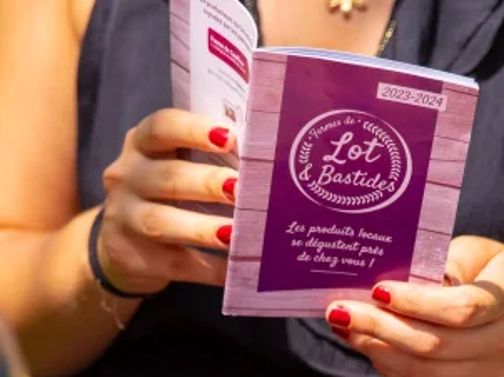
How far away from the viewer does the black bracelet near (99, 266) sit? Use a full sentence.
The distance from the camera to the black bracelet near (99, 266) is 56.3 in.

